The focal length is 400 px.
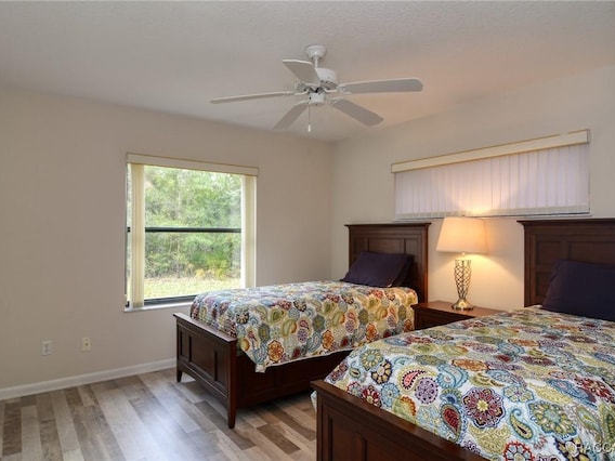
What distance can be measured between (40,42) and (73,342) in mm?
2447

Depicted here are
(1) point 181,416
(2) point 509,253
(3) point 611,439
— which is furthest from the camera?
(2) point 509,253

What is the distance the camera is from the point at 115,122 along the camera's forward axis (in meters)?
3.82

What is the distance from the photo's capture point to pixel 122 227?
3.86 m

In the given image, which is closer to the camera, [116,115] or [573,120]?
[573,120]

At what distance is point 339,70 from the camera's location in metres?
2.94

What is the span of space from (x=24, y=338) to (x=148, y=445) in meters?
1.66

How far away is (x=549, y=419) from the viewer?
1.32 meters

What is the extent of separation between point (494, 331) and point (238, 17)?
2.23 metres

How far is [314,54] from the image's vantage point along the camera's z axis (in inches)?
103

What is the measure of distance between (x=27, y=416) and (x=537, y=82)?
15.4 feet

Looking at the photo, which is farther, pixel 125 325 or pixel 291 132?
pixel 291 132

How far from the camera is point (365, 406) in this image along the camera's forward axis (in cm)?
177

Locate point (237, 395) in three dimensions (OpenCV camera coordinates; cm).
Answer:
(-50, 118, 289)

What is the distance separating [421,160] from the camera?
4.17 meters

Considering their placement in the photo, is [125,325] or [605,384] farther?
[125,325]

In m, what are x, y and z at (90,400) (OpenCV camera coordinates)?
(-1.74, 1.36, 3.24)

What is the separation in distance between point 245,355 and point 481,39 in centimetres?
262

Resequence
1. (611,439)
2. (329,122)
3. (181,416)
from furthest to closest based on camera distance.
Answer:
(329,122), (181,416), (611,439)

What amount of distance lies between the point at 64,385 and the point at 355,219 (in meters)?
3.44

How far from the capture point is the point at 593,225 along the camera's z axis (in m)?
2.94

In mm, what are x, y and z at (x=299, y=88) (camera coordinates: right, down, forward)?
(-52, -911, 2590)

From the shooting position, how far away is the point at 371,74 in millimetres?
3012
